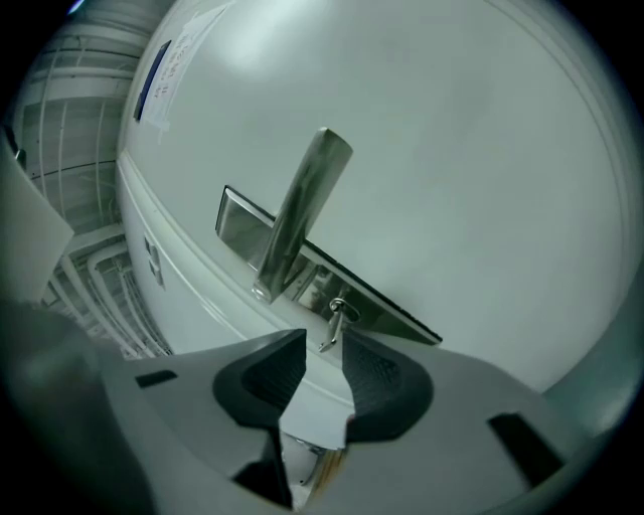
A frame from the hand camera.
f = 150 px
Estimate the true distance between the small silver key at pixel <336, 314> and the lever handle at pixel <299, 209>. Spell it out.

Five inches.

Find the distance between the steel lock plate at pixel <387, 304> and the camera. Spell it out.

Six inches.

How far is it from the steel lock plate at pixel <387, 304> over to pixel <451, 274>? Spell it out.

Three inches.

